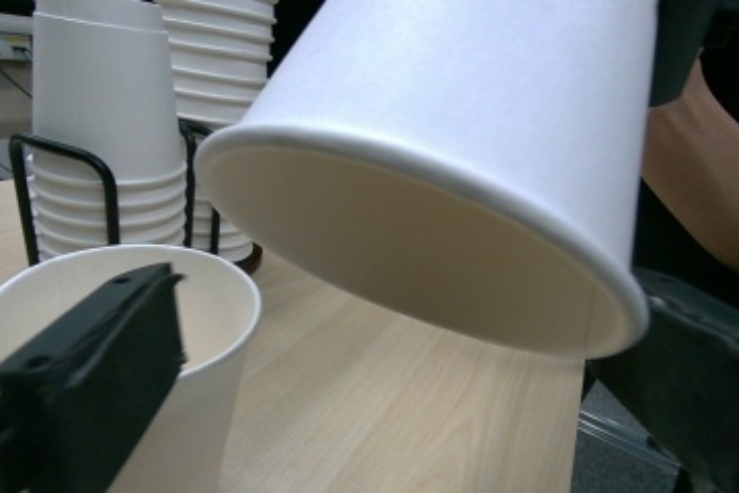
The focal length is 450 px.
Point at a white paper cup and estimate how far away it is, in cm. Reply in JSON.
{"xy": [103, 107], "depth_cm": 22.3}
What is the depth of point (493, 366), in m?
0.325
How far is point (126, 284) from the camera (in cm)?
8.1
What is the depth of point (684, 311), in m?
0.067
